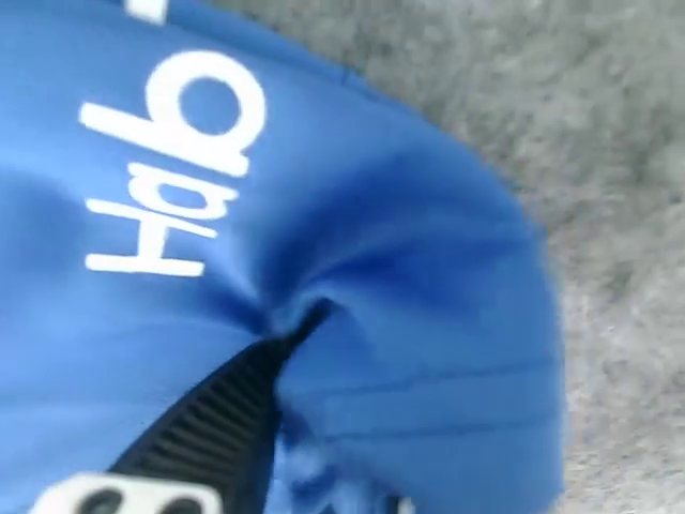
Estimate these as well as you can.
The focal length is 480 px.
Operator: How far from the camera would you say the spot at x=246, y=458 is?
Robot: 8.6 centimeters.
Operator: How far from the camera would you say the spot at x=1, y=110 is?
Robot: 7.6 centimeters.
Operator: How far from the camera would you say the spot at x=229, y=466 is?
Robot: 8.4 centimeters.
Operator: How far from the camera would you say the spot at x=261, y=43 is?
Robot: 7.0 centimeters.
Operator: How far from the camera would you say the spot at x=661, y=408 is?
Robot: 13.5 centimeters.
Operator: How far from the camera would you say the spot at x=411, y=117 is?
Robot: 7.8 centimeters.
